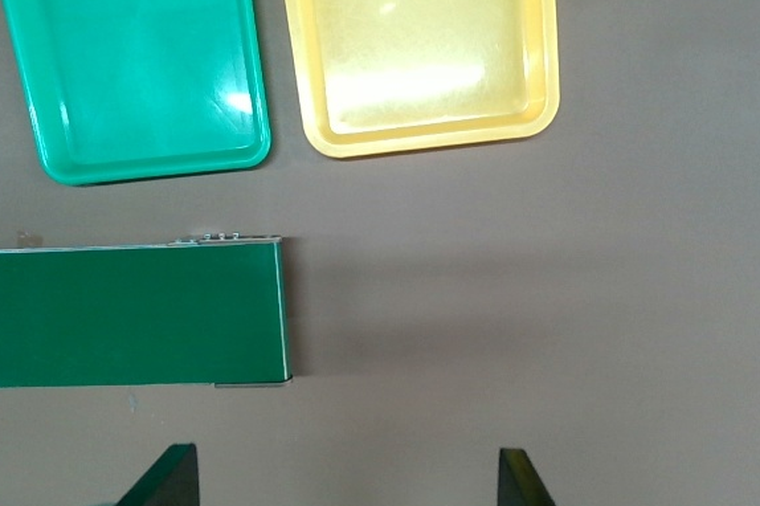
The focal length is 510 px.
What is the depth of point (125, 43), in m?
0.543
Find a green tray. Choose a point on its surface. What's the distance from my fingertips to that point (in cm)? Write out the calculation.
Where the fingertips would meet: pixel (353, 460), depth ~ 16.4 cm
Green tray: pixel (134, 61), depth ~ 54.6 cm
Forward = object depth - fingertip depth = 54.6 - 16.4 = 38.2 cm
Right of the fingertips ~ -26.1 cm
Down from the fingertips ~ -28.8 cm
Distance = sqrt(forward**2 + right**2 + down**2) = sqrt(38.2**2 + (-26.1)**2 + (-28.8)**2) = 54.5 cm
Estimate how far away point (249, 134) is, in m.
0.559
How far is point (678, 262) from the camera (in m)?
0.577
